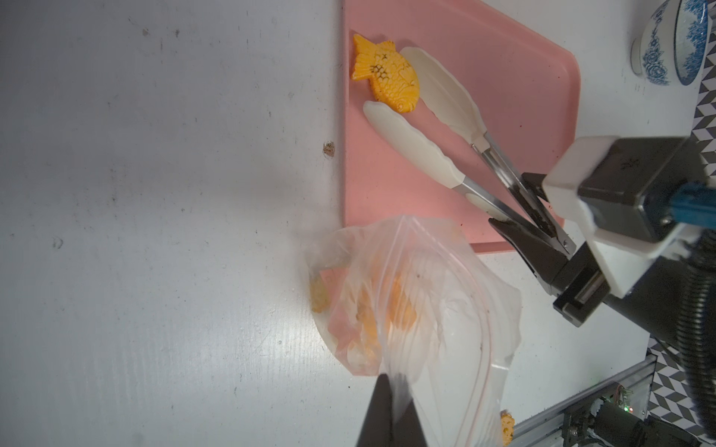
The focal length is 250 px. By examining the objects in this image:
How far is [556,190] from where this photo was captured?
0.413 ft

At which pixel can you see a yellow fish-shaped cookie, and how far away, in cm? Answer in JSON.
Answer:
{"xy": [385, 73], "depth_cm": 20.4}

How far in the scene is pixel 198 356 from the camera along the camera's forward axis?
18.0cm

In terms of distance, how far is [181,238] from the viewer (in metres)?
0.168

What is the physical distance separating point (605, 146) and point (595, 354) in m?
0.518

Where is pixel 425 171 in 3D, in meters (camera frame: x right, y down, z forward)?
(0.044, -0.058, 0.229)

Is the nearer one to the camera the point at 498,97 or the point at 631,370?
the point at 498,97

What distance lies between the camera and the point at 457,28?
241 millimetres

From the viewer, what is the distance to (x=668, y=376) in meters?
0.593

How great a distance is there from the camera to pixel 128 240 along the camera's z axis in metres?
0.156

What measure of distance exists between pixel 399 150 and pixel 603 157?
0.141 m

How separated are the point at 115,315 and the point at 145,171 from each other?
0.283 feet

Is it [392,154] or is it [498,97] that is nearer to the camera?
[392,154]

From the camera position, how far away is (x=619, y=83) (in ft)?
1.260

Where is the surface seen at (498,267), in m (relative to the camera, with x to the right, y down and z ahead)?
(0.148, 0.033, 0.313)

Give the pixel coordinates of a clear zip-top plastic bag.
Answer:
(464, 310)

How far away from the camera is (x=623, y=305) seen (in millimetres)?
169

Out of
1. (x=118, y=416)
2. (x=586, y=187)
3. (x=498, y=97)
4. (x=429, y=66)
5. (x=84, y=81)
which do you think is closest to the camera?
(x=586, y=187)

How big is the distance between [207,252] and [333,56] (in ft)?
0.553
